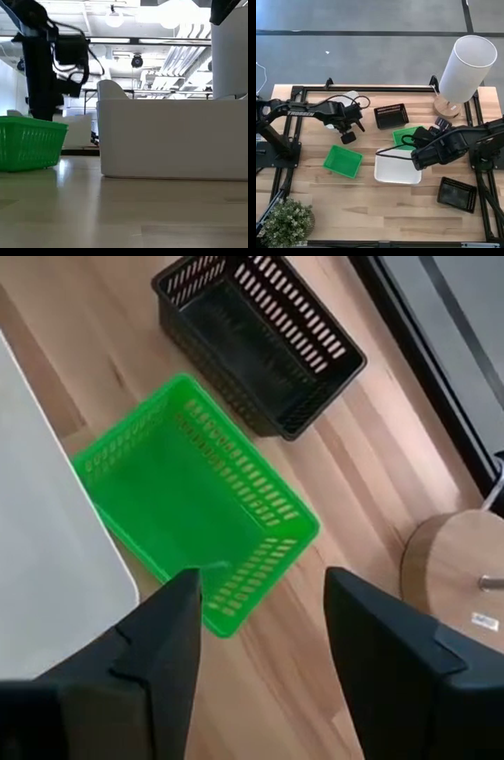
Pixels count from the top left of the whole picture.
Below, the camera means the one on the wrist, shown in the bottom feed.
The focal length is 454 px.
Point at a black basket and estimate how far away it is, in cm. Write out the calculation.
Position in the image: (258, 340)
Edges: (203, 377), (307, 286)
Size in pixels = sqrt((307 - 203)**2 + (377 - 286)**2) = 138 px
Actual size ~ 11.7 cm
Depth = focal length * actual size / size in pixels = 454 * 11.7 / 138 = 38.5 cm
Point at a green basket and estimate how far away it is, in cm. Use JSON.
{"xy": [188, 501], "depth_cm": 36.3}
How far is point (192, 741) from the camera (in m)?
0.34
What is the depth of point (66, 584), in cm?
31.7
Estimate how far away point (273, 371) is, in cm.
41.0
